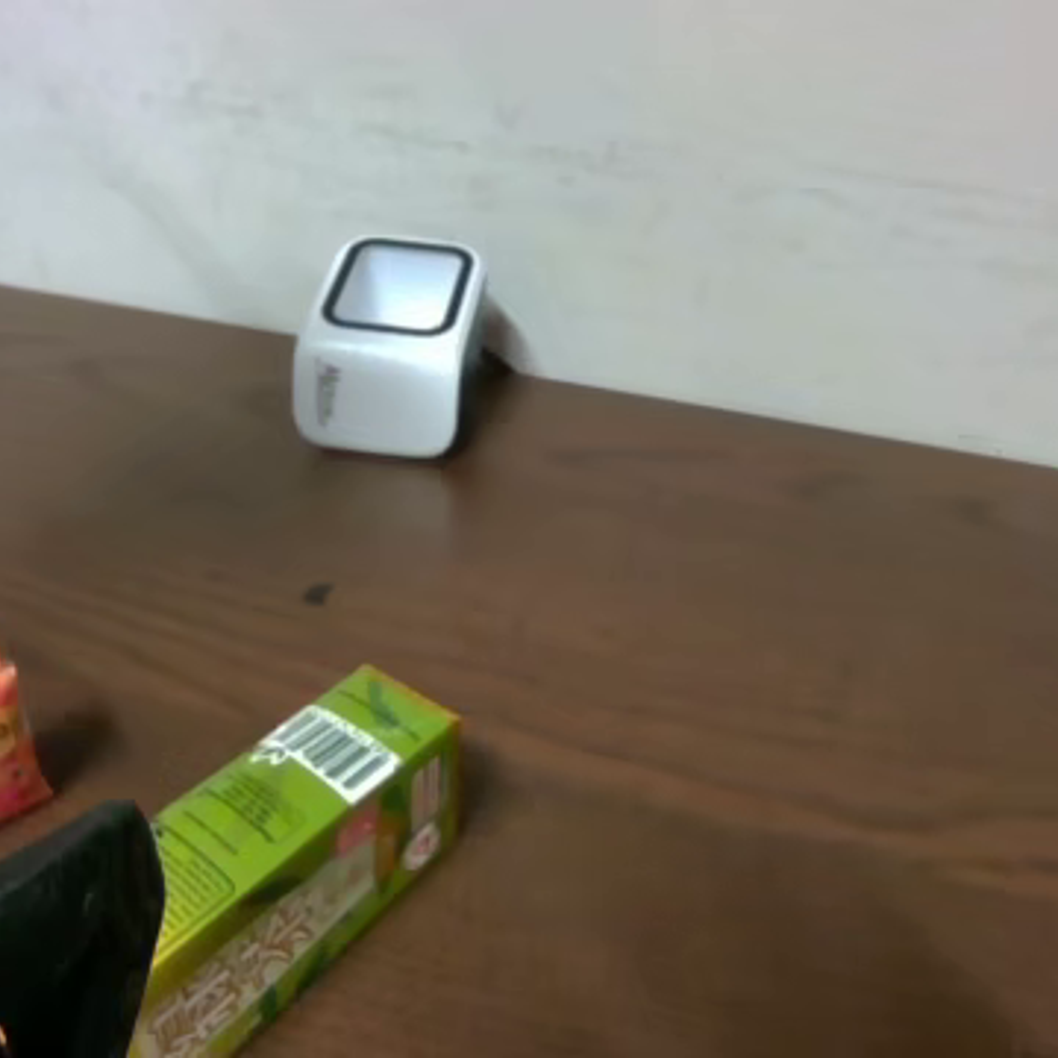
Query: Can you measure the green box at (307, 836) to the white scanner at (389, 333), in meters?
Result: Around 0.315 m.
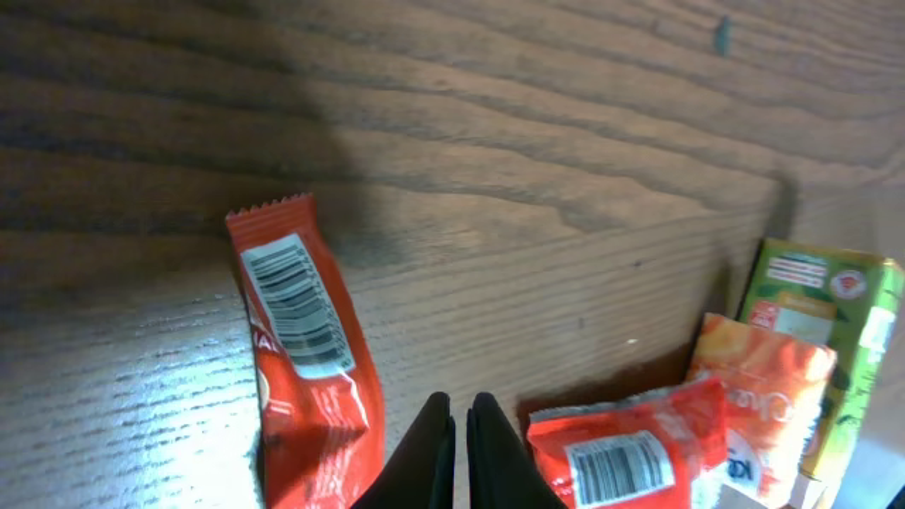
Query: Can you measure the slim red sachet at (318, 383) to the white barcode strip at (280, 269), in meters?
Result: Around 0.030 m.
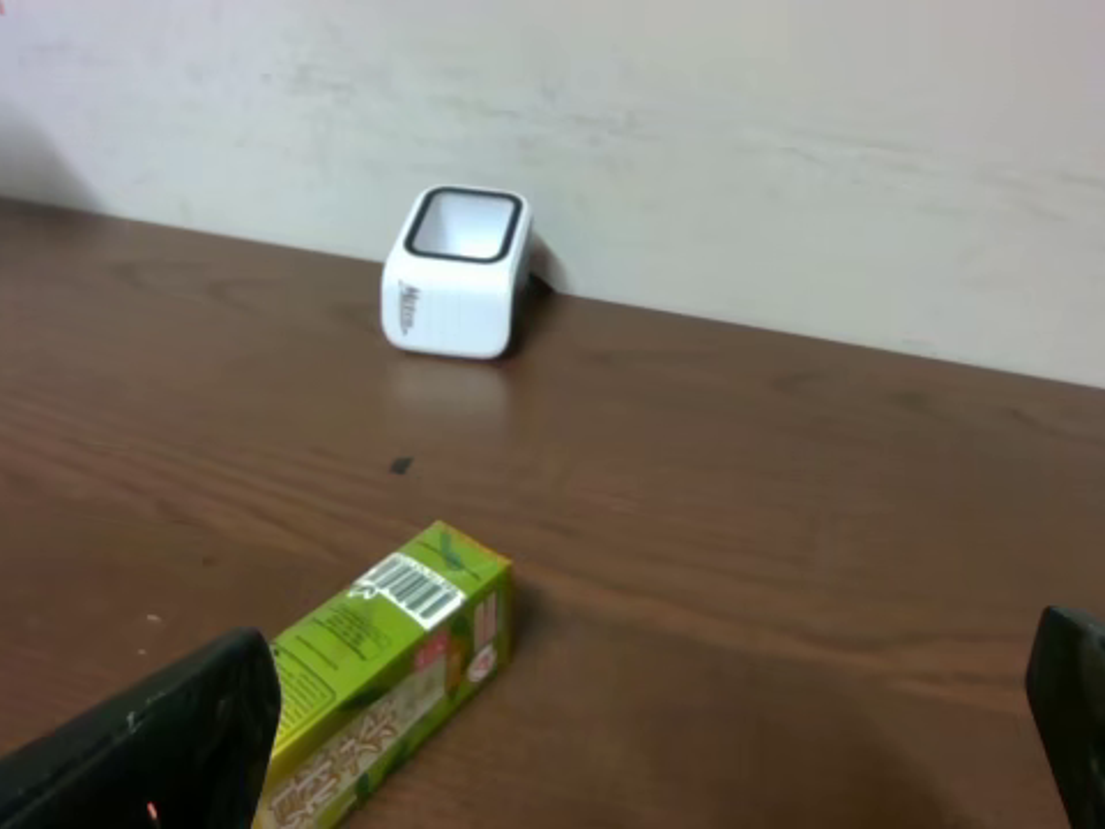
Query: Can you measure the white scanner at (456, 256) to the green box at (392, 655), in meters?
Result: Around 0.319 m.
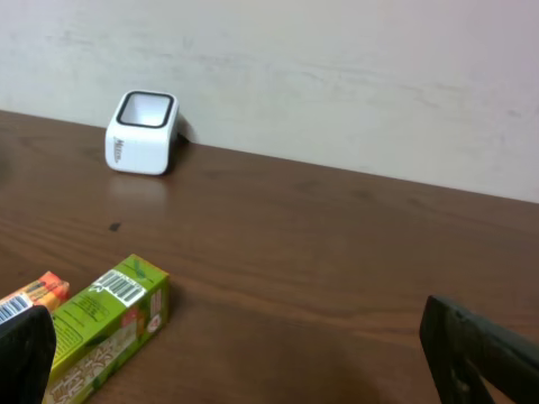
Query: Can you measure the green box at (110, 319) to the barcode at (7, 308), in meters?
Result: Around 0.067 m.
